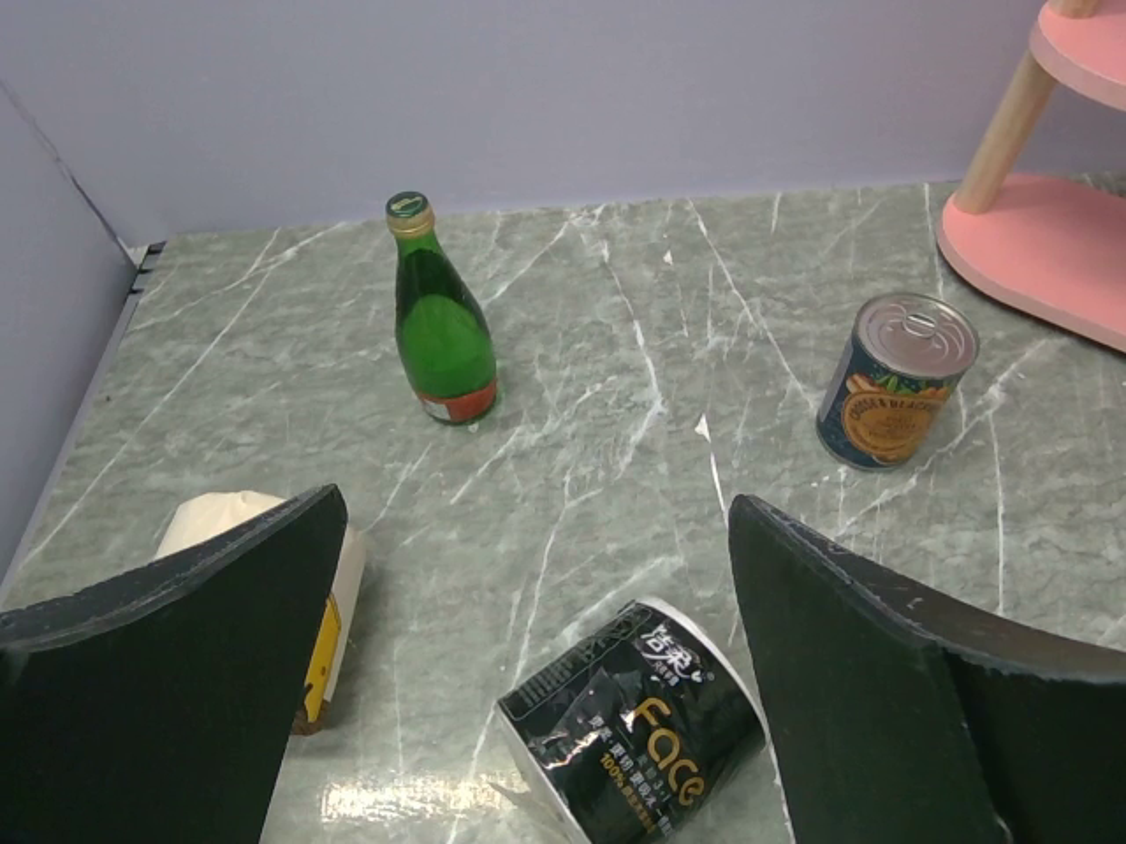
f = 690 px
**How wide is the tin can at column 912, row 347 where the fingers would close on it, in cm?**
It measures about 6.8 centimetres.

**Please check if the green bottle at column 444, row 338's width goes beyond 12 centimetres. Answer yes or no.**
no

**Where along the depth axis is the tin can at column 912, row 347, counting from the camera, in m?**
Roughly 0.427 metres from the viewpoint.

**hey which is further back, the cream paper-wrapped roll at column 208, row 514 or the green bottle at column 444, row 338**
I think the green bottle.

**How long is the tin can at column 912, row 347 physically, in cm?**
It comes to about 12.5 centimetres.

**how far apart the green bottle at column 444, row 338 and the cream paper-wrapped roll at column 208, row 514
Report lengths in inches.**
Just about 7.2 inches.

